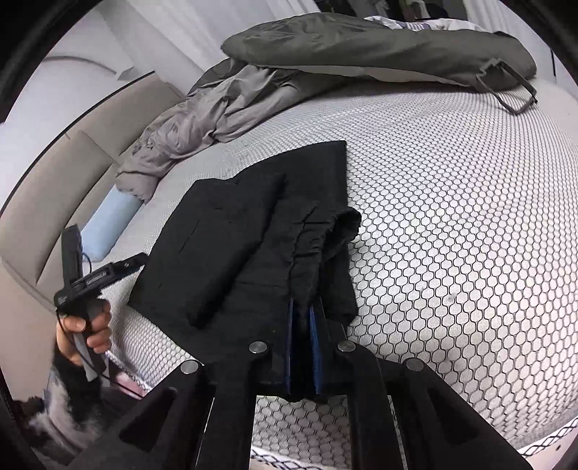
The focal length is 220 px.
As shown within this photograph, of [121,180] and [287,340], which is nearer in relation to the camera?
[287,340]

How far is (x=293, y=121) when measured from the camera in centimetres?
55.4

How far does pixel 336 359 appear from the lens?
72 millimetres

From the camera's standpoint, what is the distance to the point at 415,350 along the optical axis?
0.123 m

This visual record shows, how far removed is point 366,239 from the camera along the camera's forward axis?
20.2cm

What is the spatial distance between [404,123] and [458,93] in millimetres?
229

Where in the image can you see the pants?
(231, 246)

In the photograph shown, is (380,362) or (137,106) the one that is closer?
(380,362)

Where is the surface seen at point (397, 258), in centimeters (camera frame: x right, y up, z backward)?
(8.5, -1.1, -17.5)

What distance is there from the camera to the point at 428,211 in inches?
7.45

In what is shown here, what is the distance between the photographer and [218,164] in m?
0.589

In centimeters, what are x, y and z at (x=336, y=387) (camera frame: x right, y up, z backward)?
(1.3, -4.6, -6.1)

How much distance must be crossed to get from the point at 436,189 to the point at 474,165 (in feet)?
0.251

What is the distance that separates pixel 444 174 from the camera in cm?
20.8

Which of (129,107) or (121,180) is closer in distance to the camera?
(121,180)

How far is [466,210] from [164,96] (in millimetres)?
2454

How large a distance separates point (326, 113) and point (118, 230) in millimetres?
973

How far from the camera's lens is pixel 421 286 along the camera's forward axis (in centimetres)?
15.0
